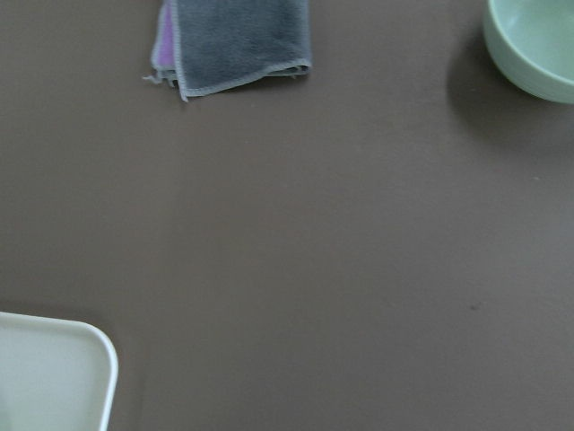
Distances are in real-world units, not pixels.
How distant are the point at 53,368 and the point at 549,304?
340 mm

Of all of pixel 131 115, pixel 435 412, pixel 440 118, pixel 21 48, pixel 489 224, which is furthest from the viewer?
pixel 21 48

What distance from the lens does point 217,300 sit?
292mm

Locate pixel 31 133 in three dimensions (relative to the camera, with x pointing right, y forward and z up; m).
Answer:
(-0.208, 0.335, 0.065)

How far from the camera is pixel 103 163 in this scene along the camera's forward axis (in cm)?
32.3

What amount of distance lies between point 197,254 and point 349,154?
0.133 m

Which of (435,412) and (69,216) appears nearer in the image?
(435,412)

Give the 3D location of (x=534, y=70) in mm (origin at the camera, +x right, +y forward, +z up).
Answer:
(163, 275, 95)

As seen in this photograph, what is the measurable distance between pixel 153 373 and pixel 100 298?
6.7 centimetres

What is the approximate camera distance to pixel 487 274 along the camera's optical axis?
0.280 m

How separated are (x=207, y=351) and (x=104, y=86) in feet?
0.742

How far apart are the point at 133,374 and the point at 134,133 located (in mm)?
180

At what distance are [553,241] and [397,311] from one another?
11.6 cm

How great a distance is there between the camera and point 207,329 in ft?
0.946

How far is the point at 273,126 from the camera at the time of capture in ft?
1.043

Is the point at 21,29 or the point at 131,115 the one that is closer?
the point at 131,115

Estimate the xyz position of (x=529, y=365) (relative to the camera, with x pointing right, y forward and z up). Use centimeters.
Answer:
(15.5, 26.5, -9.7)

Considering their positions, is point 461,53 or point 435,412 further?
point 461,53

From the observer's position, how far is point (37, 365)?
29.1cm

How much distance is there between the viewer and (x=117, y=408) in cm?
28.2

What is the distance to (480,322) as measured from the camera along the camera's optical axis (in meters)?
0.273

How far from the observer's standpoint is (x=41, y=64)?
34.9cm

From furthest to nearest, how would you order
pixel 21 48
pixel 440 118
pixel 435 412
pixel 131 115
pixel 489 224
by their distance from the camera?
pixel 21 48 → pixel 131 115 → pixel 440 118 → pixel 489 224 → pixel 435 412
